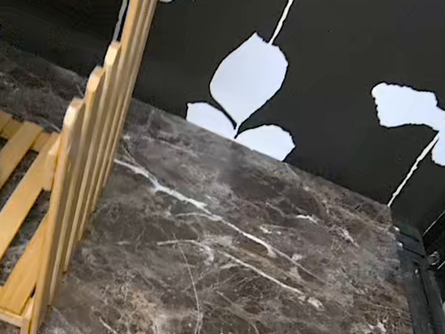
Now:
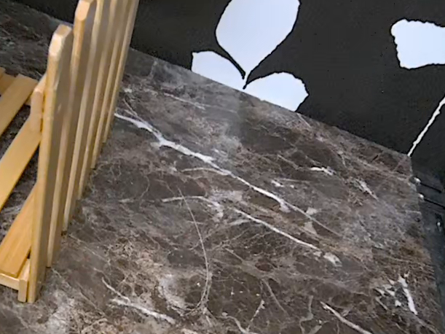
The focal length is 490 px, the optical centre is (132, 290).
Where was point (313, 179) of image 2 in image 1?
[299, 227]
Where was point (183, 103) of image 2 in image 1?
[178, 151]
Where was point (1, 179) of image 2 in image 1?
[8, 220]
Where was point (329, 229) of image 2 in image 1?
[313, 275]
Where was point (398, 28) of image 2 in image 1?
[378, 90]
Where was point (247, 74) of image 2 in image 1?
[238, 125]
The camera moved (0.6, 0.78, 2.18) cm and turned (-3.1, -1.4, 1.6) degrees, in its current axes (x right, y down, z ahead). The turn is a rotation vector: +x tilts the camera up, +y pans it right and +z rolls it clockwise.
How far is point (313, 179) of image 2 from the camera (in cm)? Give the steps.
Same point in image 1: (299, 227)
Lens distortion: small, but non-square pixels can throw off triangulation
Depth by eye ≈ 50.5 cm
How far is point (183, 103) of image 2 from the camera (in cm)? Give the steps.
Same point in image 1: (178, 151)
Lens distortion: small, but non-square pixels can throw off triangulation
Depth by eye ≈ 52.9 cm
